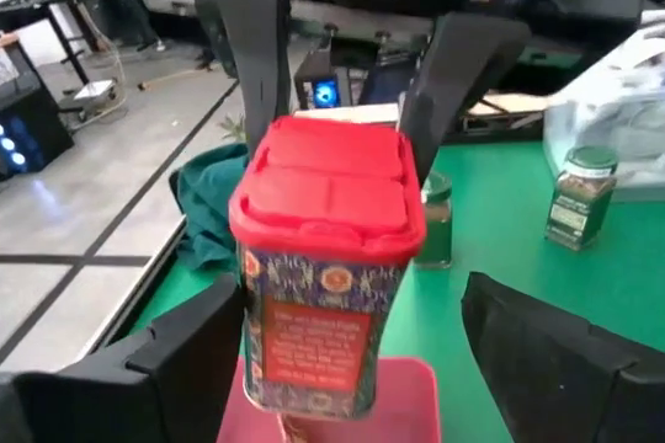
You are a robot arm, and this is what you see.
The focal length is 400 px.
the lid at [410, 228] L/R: right
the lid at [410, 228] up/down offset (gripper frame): up 2.3 cm
